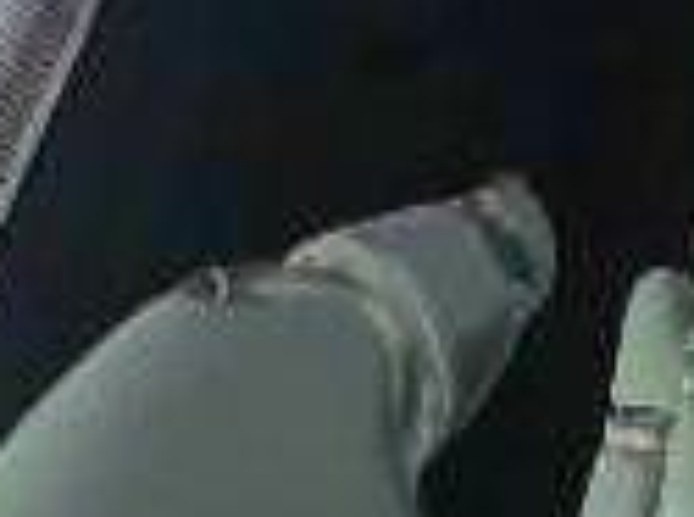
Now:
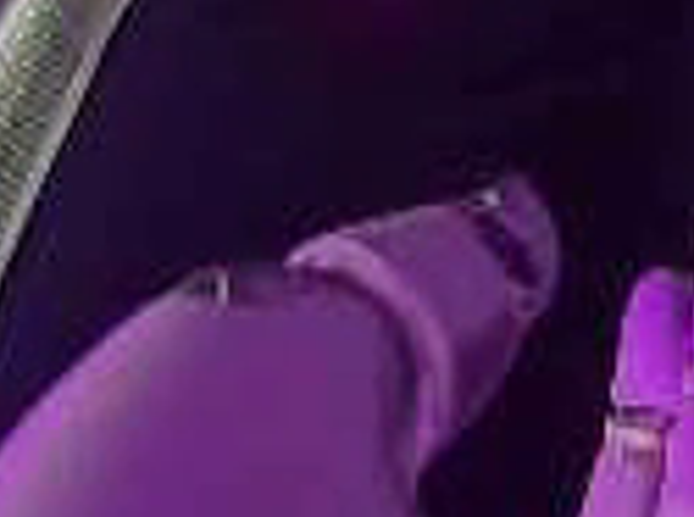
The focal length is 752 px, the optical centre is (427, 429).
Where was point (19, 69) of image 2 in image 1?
[12, 29]
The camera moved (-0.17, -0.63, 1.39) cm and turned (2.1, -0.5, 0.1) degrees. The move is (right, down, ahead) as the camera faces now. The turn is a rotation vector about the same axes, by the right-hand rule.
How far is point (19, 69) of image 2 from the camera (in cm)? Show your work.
Same point in image 1: (12, 29)
Lens distortion: too large to triangulate
Depth by eye: about 147.3 cm
